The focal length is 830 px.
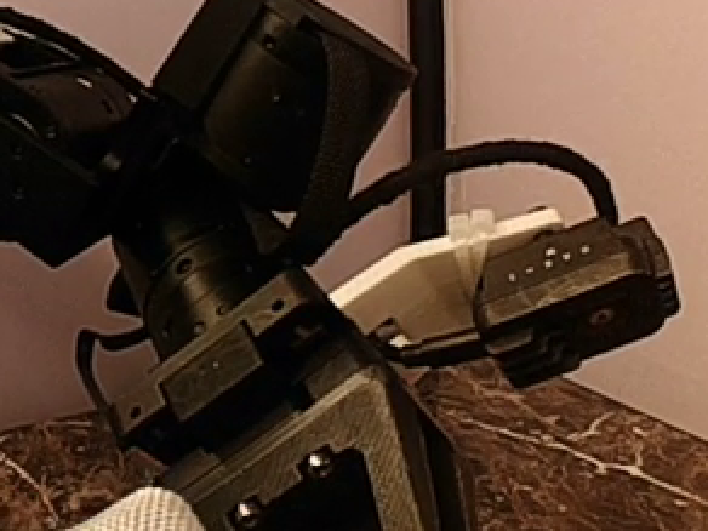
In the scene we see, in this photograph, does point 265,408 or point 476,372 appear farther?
point 476,372

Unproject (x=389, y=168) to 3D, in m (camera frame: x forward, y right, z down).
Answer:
(0.946, 0.041, -0.110)

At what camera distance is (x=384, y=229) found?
960 mm

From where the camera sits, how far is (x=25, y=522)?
55.6cm

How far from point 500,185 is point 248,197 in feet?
2.148

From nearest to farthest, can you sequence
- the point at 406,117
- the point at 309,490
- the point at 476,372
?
the point at 309,490, the point at 476,372, the point at 406,117

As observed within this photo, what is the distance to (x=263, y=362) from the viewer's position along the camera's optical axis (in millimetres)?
197

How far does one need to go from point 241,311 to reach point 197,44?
4.27 inches

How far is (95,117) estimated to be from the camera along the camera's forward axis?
272 mm

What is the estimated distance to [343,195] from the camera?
0.260m

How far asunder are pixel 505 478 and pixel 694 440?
187mm

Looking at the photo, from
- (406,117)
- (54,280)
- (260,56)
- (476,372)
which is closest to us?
(260,56)

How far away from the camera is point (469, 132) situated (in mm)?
916

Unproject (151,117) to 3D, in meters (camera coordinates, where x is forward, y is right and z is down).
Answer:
(0.267, -0.067, -0.049)

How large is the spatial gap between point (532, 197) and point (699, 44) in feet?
0.837

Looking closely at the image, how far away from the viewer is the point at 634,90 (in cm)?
72.3

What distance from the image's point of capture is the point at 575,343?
0.727ft

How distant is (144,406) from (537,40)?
0.703 metres

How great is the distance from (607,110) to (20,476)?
1.999 ft

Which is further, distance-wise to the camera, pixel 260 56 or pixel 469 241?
pixel 260 56

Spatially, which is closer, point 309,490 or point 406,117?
point 309,490

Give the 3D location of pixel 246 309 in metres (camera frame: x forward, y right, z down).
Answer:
(0.204, -0.027, 0.011)

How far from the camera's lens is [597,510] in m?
0.591
